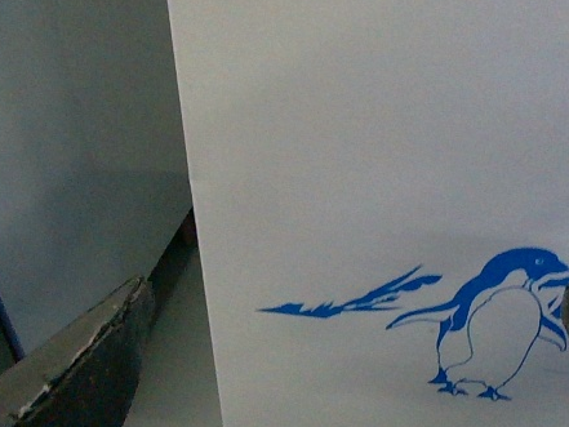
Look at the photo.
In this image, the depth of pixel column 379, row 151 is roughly 255 millimetres.
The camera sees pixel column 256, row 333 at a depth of 350 millimetres.
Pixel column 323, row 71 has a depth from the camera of 237 millimetres.
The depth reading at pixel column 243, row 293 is 331 millimetres.
